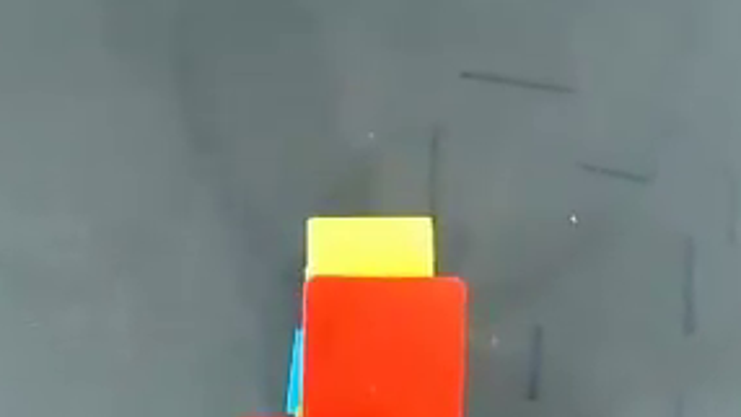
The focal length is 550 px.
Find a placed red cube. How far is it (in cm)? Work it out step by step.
Location: (384, 350)
Opposite edges: (304, 358), (467, 358)
Apparent size = 467 - 304 = 163 px
Real size ≈ 3.0 cm
Distance = focal length · real size / apparent size = 550 · 3.0 / 163 = 10.1 cm
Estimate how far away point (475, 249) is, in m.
0.217
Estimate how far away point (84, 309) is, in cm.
21.4
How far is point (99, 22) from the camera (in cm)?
21.9
